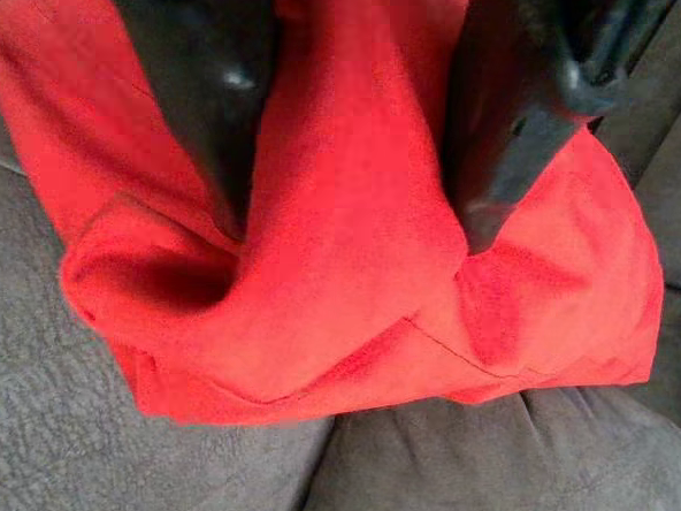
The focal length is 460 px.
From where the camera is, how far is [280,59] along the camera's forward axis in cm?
6.0

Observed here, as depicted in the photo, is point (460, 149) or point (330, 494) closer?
point (460, 149)

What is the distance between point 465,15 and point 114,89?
81 mm

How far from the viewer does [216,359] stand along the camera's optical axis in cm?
6.7

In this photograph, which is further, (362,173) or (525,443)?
(525,443)

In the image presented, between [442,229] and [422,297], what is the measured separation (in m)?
0.01

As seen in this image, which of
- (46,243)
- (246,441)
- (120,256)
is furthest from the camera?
(246,441)

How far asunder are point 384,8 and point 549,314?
0.09 meters

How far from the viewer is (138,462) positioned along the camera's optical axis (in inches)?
6.18

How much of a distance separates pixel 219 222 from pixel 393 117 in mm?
33

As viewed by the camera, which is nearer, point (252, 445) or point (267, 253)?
point (267, 253)

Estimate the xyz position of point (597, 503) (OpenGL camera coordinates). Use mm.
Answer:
(115, -111, -201)

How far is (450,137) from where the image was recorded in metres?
0.07

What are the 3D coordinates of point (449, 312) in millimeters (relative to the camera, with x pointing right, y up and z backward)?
(24, -13, -102)

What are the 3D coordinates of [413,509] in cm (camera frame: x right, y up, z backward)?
(3.1, -10.9, -19.4)

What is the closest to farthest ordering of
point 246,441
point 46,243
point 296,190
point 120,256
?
point 296,190, point 120,256, point 46,243, point 246,441

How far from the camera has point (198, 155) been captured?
62 mm

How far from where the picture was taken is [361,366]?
0.09 meters

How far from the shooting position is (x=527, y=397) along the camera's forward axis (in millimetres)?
207

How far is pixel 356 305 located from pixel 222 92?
1.41 inches

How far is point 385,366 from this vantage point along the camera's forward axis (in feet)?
0.31

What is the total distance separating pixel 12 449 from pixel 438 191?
139 mm

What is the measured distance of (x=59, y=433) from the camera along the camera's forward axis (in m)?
0.14
